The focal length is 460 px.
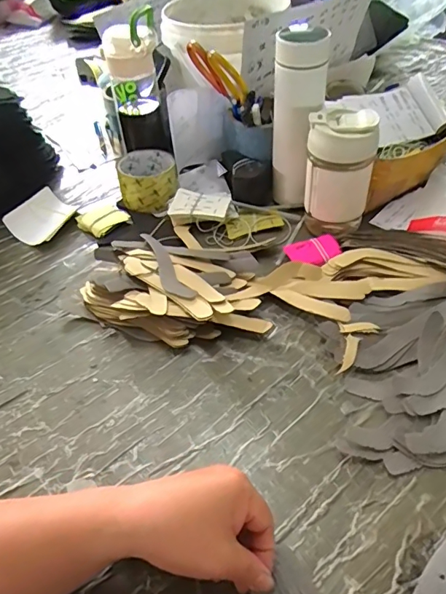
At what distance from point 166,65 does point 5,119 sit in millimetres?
262

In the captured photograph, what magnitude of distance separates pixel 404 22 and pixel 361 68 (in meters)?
0.282

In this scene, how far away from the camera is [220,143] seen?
2.327ft

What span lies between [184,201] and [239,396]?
30.5 centimetres

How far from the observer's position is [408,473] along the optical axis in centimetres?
40.0

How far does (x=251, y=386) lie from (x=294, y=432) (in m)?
0.066

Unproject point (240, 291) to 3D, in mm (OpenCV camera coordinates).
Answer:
(20, -6, 542)

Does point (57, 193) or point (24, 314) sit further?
point (57, 193)

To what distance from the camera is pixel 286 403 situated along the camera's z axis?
0.454 meters

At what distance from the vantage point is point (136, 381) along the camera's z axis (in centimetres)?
48.3

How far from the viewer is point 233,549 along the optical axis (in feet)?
1.027

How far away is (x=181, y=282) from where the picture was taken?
0.536 meters

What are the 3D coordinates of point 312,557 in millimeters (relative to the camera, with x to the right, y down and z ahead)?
(70, 204, 358)

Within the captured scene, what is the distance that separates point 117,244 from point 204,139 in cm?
22.6

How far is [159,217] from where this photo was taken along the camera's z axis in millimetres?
670

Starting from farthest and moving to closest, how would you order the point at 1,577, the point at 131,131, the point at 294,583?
1. the point at 131,131
2. the point at 294,583
3. the point at 1,577

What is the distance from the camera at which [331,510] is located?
1.252ft

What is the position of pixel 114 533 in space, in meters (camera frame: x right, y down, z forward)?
(-0.070, 0.153, 0.296)

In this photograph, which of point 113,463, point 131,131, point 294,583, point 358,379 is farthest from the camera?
point 131,131

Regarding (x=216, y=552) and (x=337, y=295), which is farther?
(x=337, y=295)

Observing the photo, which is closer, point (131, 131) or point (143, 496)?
point (143, 496)

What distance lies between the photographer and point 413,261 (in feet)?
1.800

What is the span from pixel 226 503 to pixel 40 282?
0.401 meters
